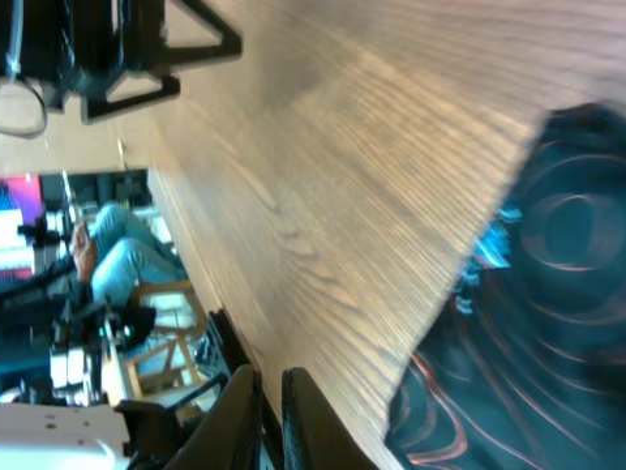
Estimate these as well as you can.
Farther one, the spot at (471, 114) or the spot at (365, 84)? spot at (365, 84)
Farther one, the spot at (397, 257) or the spot at (274, 119)? spot at (274, 119)
Farther one, the spot at (138, 227) or the spot at (494, 285)? spot at (138, 227)
What depth would a depth sensor at the camera report for the spot at (325, 103)? Answer in centimeters. Leave out the unit. 32.9
